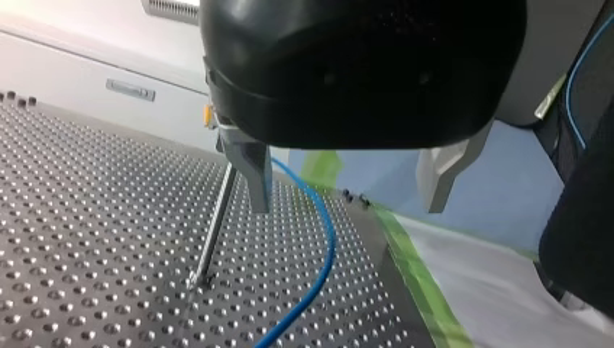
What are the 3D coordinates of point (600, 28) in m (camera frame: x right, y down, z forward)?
(0.701, -0.388, 1.069)

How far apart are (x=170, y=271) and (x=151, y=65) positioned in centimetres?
93.8

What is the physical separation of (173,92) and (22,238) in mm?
857

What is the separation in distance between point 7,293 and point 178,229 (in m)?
0.16

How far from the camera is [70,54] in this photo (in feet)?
3.47

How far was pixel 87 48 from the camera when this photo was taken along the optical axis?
1.07 meters

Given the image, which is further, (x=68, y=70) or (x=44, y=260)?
(x=68, y=70)

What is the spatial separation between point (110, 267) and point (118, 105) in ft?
2.95

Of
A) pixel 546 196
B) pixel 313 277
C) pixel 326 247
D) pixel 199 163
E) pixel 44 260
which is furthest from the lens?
pixel 546 196

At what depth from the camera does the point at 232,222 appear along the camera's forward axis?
18.28 inches

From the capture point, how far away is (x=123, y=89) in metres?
1.10

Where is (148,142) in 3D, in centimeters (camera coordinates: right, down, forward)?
(-23.9, -6.6, 64.5)

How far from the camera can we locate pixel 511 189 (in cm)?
101.2

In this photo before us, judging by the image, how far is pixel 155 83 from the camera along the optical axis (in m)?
1.10

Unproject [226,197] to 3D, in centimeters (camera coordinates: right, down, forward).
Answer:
(-6.3, 0.7, 32.2)

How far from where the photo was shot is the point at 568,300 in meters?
0.68

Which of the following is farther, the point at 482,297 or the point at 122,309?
the point at 482,297

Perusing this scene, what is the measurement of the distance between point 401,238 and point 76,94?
0.90 m

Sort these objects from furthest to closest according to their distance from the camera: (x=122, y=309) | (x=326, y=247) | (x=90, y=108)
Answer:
1. (x=90, y=108)
2. (x=326, y=247)
3. (x=122, y=309)

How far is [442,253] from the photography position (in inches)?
24.03

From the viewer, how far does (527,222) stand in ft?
3.08

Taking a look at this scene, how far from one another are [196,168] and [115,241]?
10.04 inches
